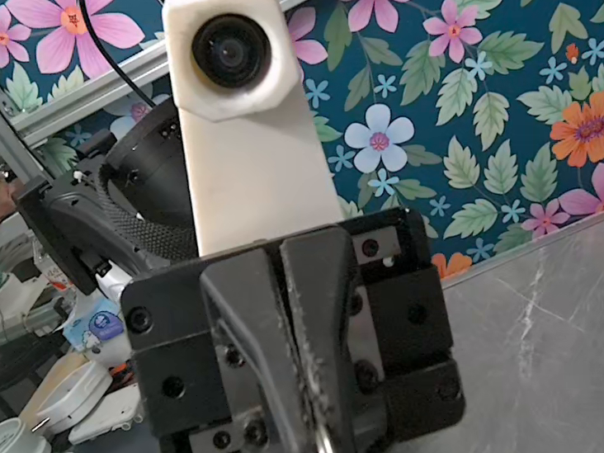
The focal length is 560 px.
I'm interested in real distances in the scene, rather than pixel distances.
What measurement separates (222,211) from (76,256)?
1.078ft

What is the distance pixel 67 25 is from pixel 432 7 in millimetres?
412

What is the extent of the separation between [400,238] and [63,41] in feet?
1.907

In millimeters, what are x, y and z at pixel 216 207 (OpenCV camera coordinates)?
(-27, -6, 188)

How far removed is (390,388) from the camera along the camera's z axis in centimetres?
17.6

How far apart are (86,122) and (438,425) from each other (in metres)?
0.612

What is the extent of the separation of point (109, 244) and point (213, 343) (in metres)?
0.236

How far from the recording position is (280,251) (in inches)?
6.29

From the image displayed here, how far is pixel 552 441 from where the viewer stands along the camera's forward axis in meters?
0.480

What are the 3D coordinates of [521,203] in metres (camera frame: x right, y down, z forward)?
(0.300, -0.030, 0.732)

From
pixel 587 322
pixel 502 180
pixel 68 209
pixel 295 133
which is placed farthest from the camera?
pixel 502 180

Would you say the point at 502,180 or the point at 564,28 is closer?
the point at 564,28

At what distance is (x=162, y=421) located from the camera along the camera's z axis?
0.177m

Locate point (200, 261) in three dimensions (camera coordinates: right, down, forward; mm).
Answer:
(-28, 9, 165)

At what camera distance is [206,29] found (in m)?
0.158

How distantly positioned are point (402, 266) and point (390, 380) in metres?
0.036

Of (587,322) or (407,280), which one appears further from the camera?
(587,322)

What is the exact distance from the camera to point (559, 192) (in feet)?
2.372

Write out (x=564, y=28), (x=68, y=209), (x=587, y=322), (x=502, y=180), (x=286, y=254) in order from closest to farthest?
(x=286, y=254) < (x=68, y=209) < (x=587, y=322) < (x=564, y=28) < (x=502, y=180)

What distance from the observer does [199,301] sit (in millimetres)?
168

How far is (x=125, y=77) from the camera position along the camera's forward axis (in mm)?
599

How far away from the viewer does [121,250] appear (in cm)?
37.6
